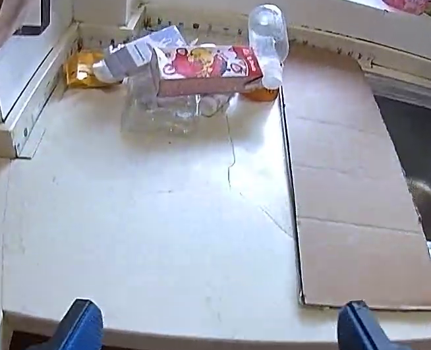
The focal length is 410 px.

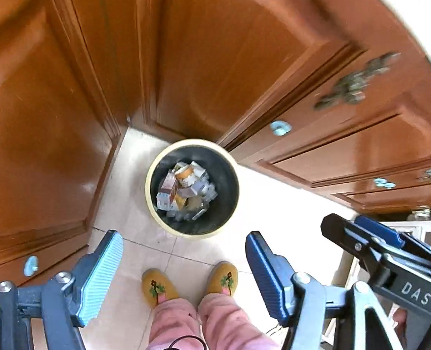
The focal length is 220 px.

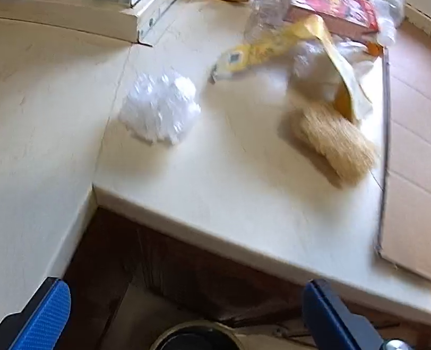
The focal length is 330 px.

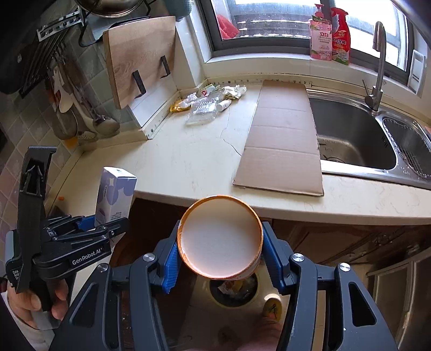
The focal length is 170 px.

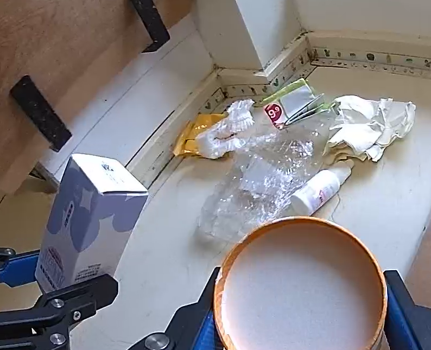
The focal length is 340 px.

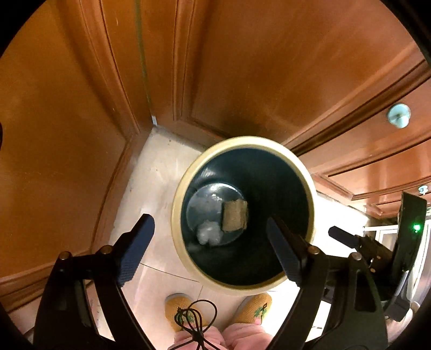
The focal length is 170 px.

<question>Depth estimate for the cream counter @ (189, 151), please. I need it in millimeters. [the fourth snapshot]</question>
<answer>That's 460mm.</answer>
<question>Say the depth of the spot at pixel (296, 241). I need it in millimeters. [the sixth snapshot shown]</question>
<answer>85mm.</answer>
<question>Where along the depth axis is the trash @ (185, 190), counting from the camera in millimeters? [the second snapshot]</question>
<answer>About 709mm from the camera.</answer>
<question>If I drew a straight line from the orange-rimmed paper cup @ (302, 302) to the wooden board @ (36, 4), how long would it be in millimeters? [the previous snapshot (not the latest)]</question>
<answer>Around 343mm.</answer>
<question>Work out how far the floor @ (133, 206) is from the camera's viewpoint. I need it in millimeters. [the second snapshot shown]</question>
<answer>746mm or so.</answer>
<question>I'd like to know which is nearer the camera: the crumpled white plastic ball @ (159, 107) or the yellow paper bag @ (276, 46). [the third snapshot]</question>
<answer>The crumpled white plastic ball, by the look of it.</answer>
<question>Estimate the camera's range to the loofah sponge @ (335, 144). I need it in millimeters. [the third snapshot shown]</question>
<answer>The loofah sponge @ (335, 144) sits about 341mm away.</answer>
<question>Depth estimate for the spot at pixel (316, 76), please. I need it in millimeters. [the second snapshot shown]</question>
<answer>Its depth is about 289mm.</answer>
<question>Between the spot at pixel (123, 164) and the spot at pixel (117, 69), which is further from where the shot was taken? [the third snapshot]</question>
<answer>the spot at pixel (117, 69)</answer>
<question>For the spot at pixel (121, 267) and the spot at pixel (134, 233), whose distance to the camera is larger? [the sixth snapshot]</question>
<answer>That would be the spot at pixel (134, 233).</answer>
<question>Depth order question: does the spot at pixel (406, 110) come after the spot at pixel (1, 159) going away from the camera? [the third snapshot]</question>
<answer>Yes</answer>
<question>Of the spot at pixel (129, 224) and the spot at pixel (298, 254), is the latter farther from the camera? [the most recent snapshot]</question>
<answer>No</answer>
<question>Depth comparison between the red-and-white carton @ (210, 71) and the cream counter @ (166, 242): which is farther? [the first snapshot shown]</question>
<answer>The red-and-white carton is more distant.</answer>
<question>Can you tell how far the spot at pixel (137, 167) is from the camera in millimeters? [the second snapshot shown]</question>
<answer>About 768mm.</answer>
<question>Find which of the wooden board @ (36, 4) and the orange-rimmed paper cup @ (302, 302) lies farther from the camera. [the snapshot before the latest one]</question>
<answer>The farther one is the wooden board.</answer>
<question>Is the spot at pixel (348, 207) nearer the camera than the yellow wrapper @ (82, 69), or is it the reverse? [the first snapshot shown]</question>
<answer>Closer: the spot at pixel (348, 207)</answer>
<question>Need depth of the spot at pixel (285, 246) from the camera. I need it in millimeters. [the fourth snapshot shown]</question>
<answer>The camera is 92mm from the spot at pixel (285, 246).</answer>
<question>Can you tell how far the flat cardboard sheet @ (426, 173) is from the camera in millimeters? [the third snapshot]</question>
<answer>About 391mm.</answer>
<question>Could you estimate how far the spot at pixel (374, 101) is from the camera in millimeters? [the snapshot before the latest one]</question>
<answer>Estimated at 371mm.</answer>
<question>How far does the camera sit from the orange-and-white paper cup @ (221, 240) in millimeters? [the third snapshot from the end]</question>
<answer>107mm from the camera.</answer>
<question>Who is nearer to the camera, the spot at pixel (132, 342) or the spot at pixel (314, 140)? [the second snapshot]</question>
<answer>the spot at pixel (314, 140)</answer>
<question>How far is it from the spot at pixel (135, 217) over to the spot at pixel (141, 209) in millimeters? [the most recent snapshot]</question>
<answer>Roughly 31mm in a straight line.</answer>
